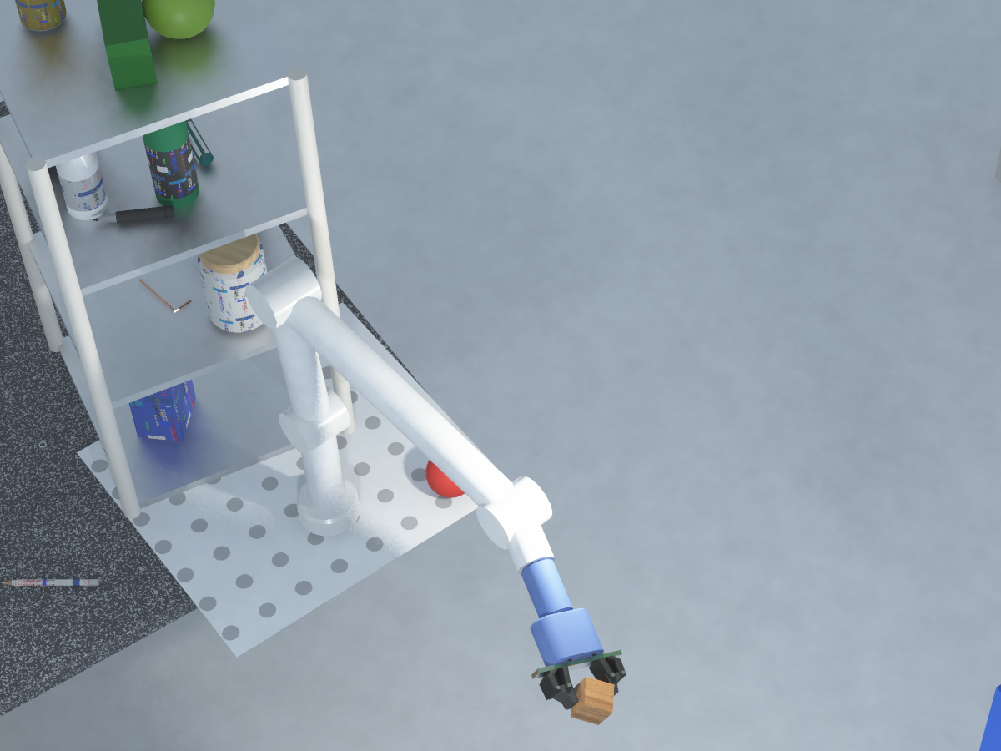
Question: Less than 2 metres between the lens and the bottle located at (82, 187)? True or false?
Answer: false

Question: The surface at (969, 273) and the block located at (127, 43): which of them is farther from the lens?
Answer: surface at (969, 273)

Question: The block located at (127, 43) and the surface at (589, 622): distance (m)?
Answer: 0.83

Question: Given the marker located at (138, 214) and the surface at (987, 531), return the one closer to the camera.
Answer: marker located at (138, 214)

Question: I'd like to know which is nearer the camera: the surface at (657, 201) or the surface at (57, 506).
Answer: surface at (57, 506)

